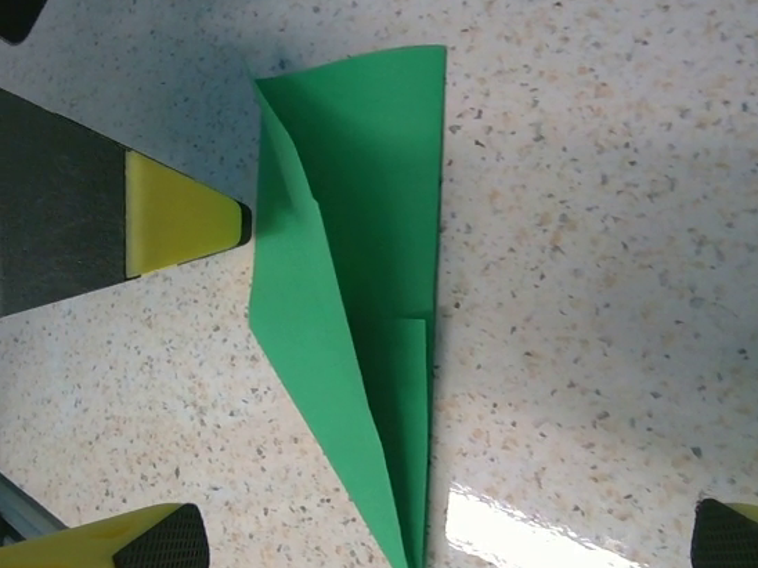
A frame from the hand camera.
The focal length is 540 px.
> pointing line of jaws within 3 centimetres of the green paper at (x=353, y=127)
1) Yes 2) No
2) No
> Please estimate how far the green paper lies ahead of the gripper tips along its pointing axis.
1) 50.3 centimetres 2) 15.3 centimetres 3) 27.8 centimetres 4) 8.4 centimetres
2) 15.3 centimetres
